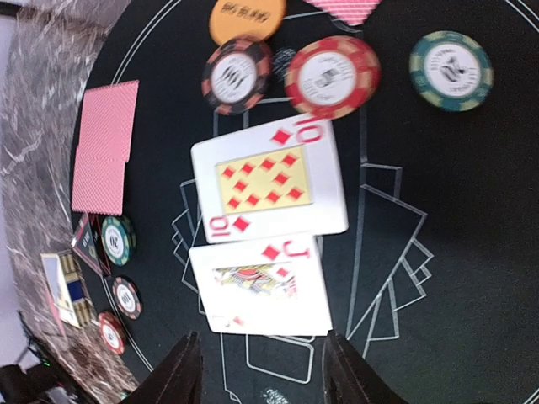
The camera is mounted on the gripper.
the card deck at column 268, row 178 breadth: 0.061 metres
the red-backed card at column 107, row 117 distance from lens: 0.215 metres
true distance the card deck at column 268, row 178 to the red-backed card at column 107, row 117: 0.159 metres
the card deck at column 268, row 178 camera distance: 0.157 metres
